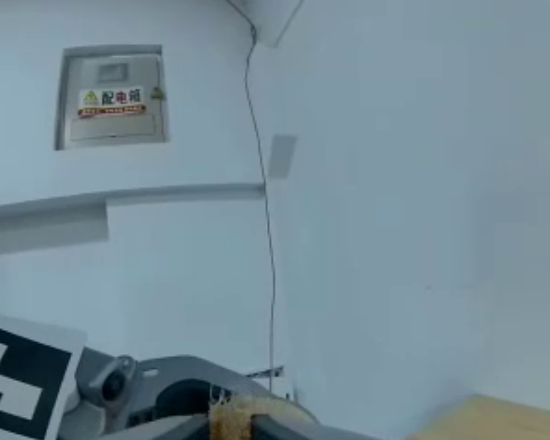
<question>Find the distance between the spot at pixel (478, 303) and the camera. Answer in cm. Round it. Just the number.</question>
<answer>53</answer>
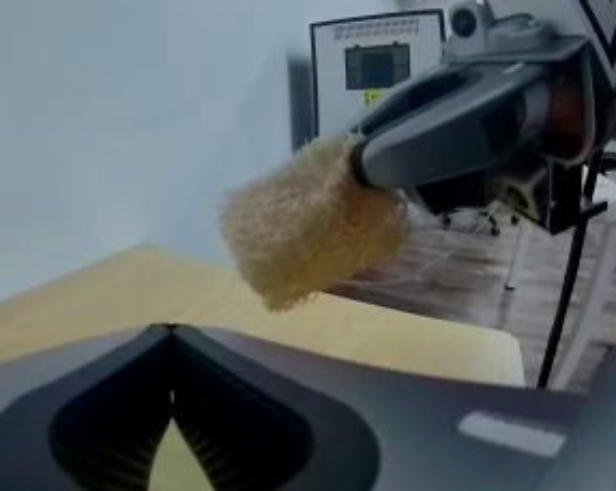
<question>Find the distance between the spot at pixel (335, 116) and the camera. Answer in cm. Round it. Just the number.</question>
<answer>102</answer>
